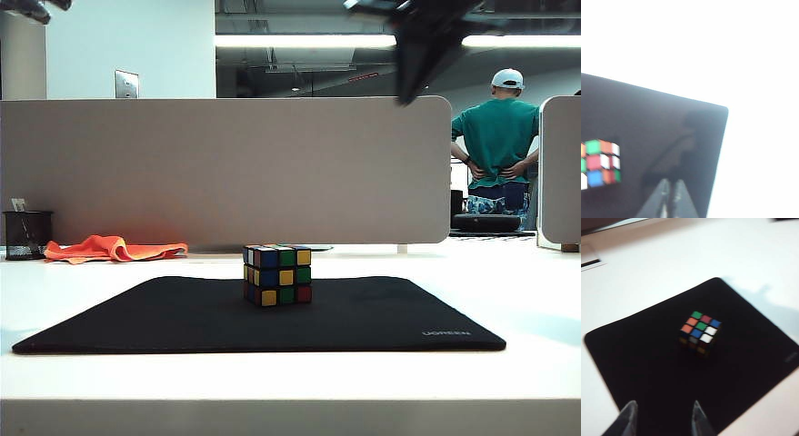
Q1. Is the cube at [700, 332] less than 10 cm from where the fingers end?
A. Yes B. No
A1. B

